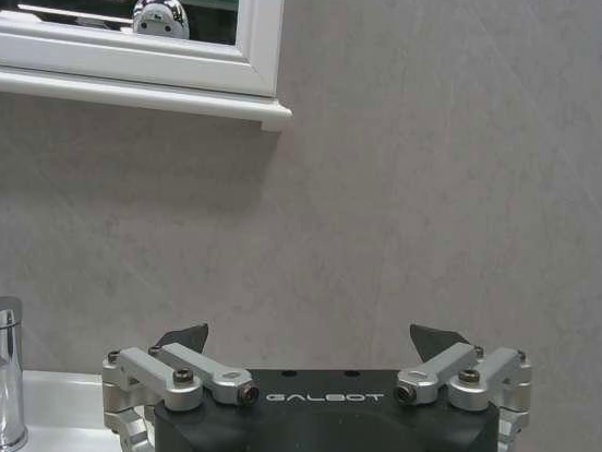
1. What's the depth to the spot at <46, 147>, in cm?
The photo places the spot at <46, 147> at a depth of 55.0 cm.
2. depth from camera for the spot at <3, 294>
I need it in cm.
In camera coordinates, the spot at <3, 294> has a depth of 56.4 cm.
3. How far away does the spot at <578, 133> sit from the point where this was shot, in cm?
The distance from the camera to the spot at <578, 133> is 62.8 cm.
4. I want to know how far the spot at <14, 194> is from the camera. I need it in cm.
The spot at <14, 194> sits 55.2 cm from the camera.
